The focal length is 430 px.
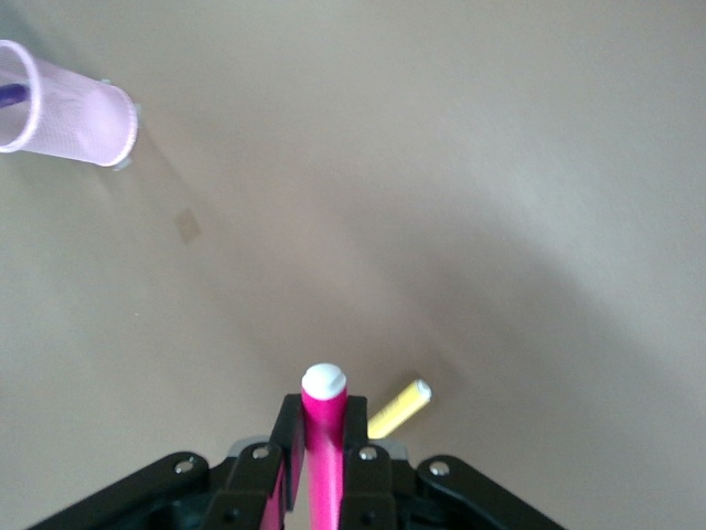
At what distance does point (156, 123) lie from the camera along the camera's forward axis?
41.7cm

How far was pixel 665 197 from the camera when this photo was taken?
27.8 cm

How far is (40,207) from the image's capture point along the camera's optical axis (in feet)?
1.58

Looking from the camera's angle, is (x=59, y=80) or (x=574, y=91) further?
(x=59, y=80)

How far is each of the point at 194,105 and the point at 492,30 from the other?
269 mm

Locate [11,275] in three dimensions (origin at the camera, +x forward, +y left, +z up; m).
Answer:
(0.505, 0.411, -0.010)

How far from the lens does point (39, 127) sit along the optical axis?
13.57 inches

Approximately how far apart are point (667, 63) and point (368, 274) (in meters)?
0.25

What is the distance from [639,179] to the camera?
0.28 m

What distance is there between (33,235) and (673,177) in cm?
61.7

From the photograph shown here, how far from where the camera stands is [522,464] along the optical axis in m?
0.32

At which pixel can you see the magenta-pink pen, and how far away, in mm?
(323,442), 144 mm

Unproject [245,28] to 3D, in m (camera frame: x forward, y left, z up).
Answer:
(0.377, 0.098, 0.212)

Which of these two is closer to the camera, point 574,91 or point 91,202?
point 574,91

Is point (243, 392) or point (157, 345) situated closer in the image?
point (243, 392)

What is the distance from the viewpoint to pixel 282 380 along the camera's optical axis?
38.5 cm

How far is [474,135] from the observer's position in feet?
1.04

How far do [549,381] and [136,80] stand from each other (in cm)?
46.5
